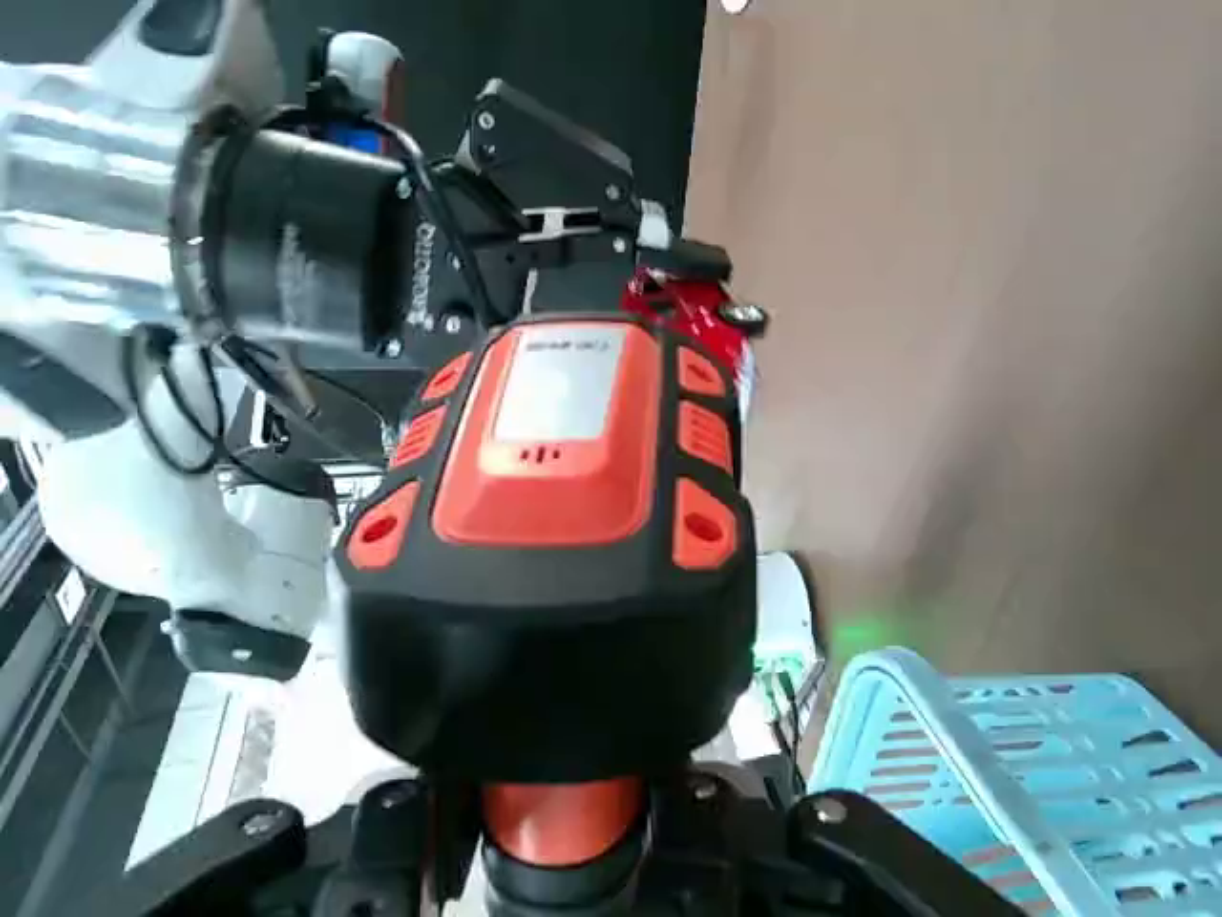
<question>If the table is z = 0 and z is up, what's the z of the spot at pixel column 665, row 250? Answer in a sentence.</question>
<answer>It's 358 mm up.</answer>
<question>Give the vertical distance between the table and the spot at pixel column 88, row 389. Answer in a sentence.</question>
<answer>Its height is 566 mm.</answer>
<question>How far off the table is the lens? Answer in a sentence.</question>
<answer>The camera is at 423 mm.</answer>
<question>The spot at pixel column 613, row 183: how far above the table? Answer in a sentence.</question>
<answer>It's 376 mm up.</answer>
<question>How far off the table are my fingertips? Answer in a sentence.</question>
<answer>The drop is 403 mm.</answer>
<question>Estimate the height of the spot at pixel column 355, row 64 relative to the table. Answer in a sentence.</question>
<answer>Its height is 451 mm.</answer>
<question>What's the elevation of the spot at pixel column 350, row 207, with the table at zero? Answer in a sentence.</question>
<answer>Its height is 451 mm.</answer>
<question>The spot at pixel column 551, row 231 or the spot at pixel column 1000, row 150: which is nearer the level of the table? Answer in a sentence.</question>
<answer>The spot at pixel column 1000, row 150 is lower.</answer>
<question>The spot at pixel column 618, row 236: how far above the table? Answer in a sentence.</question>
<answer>It's 373 mm up.</answer>
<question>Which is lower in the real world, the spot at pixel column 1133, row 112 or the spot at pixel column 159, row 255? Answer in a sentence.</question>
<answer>It's the spot at pixel column 1133, row 112.</answer>
